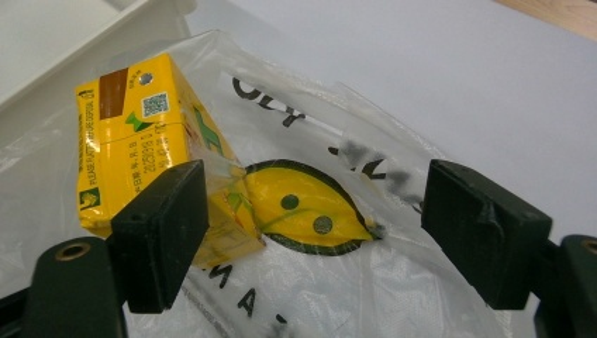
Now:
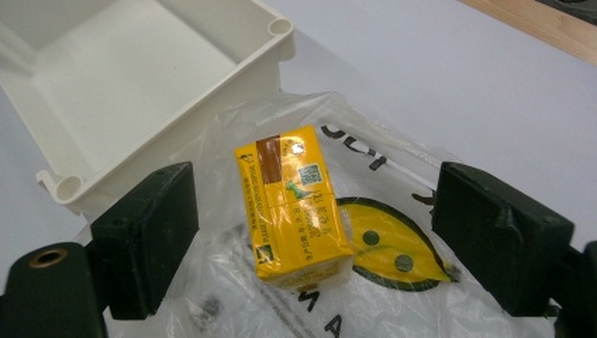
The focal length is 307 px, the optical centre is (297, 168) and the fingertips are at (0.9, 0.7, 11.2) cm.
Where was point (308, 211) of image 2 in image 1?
[145, 144]
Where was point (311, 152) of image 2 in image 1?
[161, 81]
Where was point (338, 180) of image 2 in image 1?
[256, 144]
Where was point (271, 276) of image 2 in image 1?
[97, 226]
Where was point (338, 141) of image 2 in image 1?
[253, 102]
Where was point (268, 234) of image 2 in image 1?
[95, 175]
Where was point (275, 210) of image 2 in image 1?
[107, 147]
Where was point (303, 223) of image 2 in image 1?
[138, 157]
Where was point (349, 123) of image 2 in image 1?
[242, 68]
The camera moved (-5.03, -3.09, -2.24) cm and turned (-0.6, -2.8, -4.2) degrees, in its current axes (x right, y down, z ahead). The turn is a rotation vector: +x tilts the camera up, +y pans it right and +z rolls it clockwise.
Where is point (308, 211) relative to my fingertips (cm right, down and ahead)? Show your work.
Match in image 1: (145, 144)
Lens distortion: small
Corrected for the turn = (145, 144) rotated by (0.6, 2.8, 4.2) degrees = (165, 131)
Parallax in x = 165 - 308 = -143 px
Pixels from centre = 165 - 297 = -132 px
Depth = (focal length * move right - pixels from centre * move ahead) / parallax = (307 * (-5.03) - (-132) * (-2.24)) / (-143) = (-1544.21 - 295.68) / (-143) = -1839.89 / (-143) = 12.9 cm
Right of the camera = (x - centre x) * depth / focal length = (308 - 297) * 12.9 / 307 = 0.5 cm
Down from the camera = (y - centre y) * depth / focal length = (211 - 168) * 12.9 / 307 = 1.8 cm
Offset = (right, down, depth) - fingertips = (0.5, 1.8, 12.9) - (0.9, 0.7, 11.2) = (-0.4, 1.1, 1.7) cm
Between the fingers? maybe
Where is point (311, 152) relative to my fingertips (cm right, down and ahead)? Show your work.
Match in image 1: (161, 81)
Lens distortion: small
Corrected for the turn = (161, 81) rotated by (0.6, 2.8, 4.2) degrees = (185, 70)
Parallax in x = 185 - 311 = -126 px
Pixels from centre = 185 - 297 = -112 px
Depth = (focal length * move right - pixels from centre * move ahead) / parallax = (307 * (-5.03) - (-112) * (-2.24)) / (-126) = (-1544.21 - 250.88) / (-126) = -1795.09 / (-126) = 14.2 cm
Right of the camera = (x - centre x) * depth / focal length = (311 - 297) * 14.2 / 307 = 0.6 cm
Down from the camera = (y - centre y) * depth / focal length = (152 - 168) * 14.2 / 307 = -0.7 cm
Offset = (right, down, depth) - fingertips = (0.6, -0.7, 14.2) - (0.9, 0.7, 11.2) = (-0.3, -1.4, 3.0) cm
Between the fingers? no
